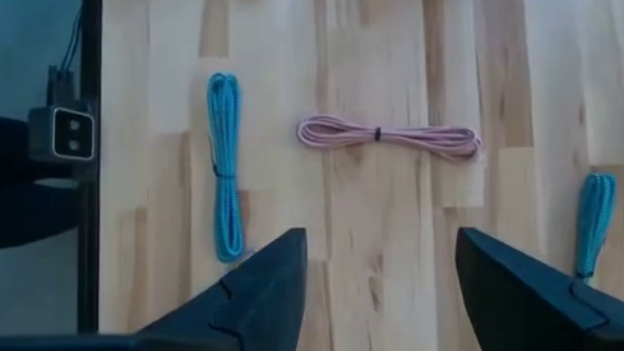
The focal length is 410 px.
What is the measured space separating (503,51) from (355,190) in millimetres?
179

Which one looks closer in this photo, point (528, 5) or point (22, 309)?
point (528, 5)

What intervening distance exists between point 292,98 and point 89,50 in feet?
0.711

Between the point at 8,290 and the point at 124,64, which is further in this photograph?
the point at 8,290

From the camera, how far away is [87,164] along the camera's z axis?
410 mm

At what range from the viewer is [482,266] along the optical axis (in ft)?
0.280

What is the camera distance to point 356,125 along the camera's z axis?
0.369 metres

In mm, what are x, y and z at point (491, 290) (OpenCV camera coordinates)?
(37, 24, 82)

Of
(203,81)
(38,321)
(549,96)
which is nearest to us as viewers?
(549,96)

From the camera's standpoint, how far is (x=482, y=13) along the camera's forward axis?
353mm

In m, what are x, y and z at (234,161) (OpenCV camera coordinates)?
(-0.070, -0.013, 0.386)

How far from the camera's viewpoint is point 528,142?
0.339 metres

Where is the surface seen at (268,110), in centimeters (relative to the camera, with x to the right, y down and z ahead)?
(-3.9, -6.1, 39.0)

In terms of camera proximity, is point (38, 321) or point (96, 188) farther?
point (38, 321)

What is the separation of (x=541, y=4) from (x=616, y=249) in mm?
219

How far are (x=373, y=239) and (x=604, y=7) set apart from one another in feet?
0.932

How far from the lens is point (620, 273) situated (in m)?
0.317

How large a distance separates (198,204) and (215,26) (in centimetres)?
17.3

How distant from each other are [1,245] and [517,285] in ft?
3.952

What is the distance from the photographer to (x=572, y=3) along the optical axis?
337 mm

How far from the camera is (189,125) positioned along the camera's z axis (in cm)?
40.5

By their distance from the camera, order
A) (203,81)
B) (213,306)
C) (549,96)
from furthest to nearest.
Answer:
(203,81), (549,96), (213,306)

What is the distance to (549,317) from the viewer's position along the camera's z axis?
0.206 feet
